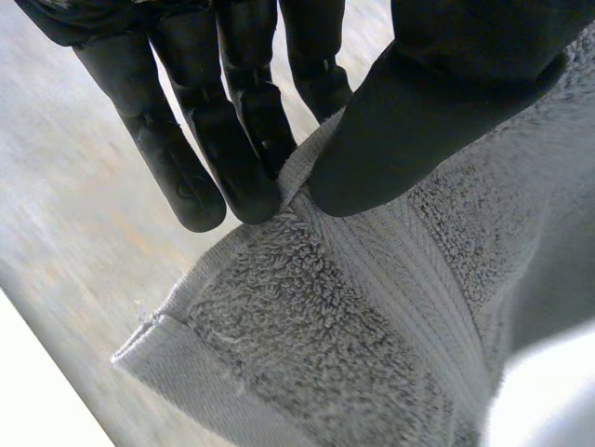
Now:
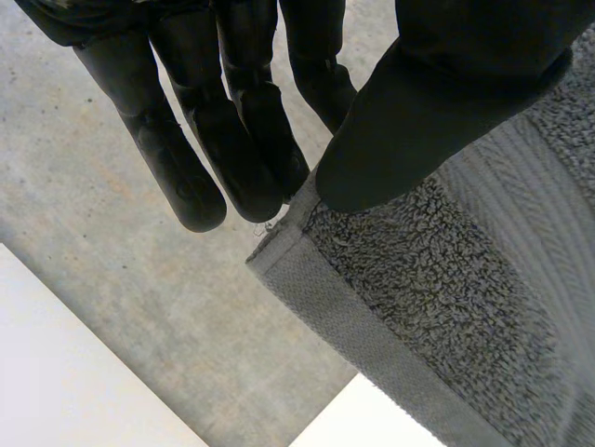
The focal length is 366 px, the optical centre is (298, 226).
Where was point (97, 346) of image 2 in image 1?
[87, 422]
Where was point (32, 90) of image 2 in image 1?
[59, 138]
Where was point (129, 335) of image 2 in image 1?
[125, 411]
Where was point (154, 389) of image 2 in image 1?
out of view
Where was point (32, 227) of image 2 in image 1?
[38, 279]
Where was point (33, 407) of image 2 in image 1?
out of view
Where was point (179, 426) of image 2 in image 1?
out of view
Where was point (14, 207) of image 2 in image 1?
[24, 256]
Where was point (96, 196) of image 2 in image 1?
[108, 248]
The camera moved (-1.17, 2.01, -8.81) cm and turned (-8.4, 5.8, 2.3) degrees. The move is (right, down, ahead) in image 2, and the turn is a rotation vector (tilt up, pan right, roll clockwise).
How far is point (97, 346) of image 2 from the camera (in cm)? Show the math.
Match in image 1: (87, 422)
Lens distortion: small
With the camera's turn undone = (87, 422) rotated by (8.4, -5.8, -2.3) degrees = (58, 376)
Parallax in x = 58 − 97 = -39 px
Pixels from centre = 58 − 298 = -240 px
Depth = (focal length × move right − pixels from centre × move ahead) / parallax = (366 × (-1.17) − (-240) × (-8.81)) / (-39) = (-428.22 − 2114.4) / (-39) = -2542.62 / (-39) = 65.2 cm
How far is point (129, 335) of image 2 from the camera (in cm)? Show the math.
Match in image 1: (125, 411)
Lens distortion: small
With the camera's turn undone = (125, 411) rotated by (8.4, -5.8, -2.3) degrees = (97, 363)
Parallax in x = 97 − 129 = -32 px
Pixels from centre = 97 − 298 = -201 px
Depth = (focal length × move right − pixels from centre × move ahead) / parallax = (366 × (-1.17) − (-201) × (-8.81)) / (-32) = (-428.22 − 1770.81) / (-32) = -2199.03 / (-32) = 68.7 cm
